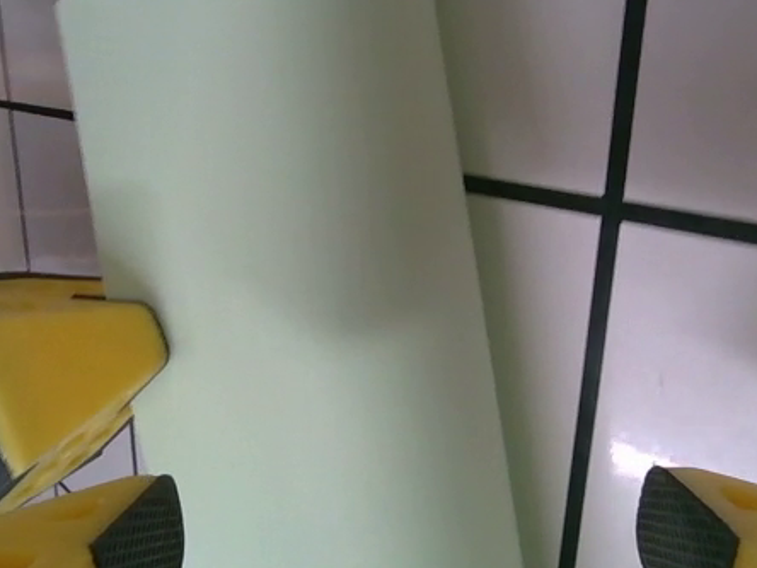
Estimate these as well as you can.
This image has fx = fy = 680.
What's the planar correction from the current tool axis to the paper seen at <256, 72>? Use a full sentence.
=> The sideways and vertical offset from the gripper's axis to the paper seen at <256, 72> is 3 centimetres to the left and 5 centimetres up.
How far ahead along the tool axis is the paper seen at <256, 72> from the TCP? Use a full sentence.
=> Along where the gripper points, the separation between its tips and the paper seen at <256, 72> is 6 centimetres.
